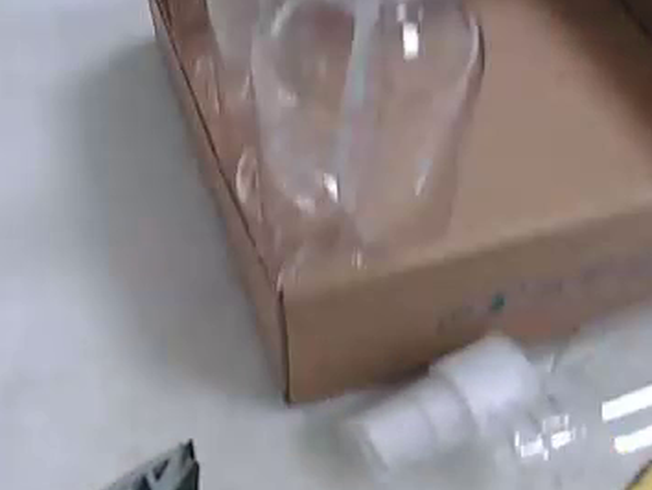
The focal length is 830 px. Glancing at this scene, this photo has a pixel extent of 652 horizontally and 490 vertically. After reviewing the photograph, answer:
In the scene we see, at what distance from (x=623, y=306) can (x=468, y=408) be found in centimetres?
6.6

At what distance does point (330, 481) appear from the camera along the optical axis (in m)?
0.208

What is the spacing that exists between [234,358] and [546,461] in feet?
0.283

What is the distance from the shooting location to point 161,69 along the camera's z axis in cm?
30.7

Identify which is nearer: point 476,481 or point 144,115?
point 476,481

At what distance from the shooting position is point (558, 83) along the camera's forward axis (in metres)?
0.323

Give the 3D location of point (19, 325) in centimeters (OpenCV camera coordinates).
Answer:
(-9.1, 2.4, 23.9)

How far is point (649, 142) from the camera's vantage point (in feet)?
0.997

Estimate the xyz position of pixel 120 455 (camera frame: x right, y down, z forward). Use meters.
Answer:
(-0.054, 0.056, 0.214)

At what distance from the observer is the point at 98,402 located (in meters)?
0.223

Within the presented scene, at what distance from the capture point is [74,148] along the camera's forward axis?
28.4 cm

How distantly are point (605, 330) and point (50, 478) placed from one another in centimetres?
15.8

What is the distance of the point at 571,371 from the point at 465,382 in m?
0.041

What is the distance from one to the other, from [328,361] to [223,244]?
0.204ft

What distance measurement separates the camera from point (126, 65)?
31.1cm

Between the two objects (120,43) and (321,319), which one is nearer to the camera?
(321,319)

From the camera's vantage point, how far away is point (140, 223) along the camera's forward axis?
26.2cm

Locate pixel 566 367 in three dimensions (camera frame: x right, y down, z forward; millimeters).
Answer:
(66, 34, 234)

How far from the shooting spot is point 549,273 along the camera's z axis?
0.215m

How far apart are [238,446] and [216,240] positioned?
6.9 cm

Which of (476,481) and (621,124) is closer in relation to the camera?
(476,481)
